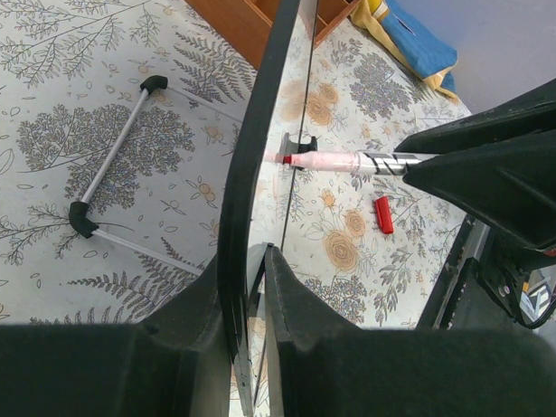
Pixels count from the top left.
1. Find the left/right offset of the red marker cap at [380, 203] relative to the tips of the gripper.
right by 0.137 meters
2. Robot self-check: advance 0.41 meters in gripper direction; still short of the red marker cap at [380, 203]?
no
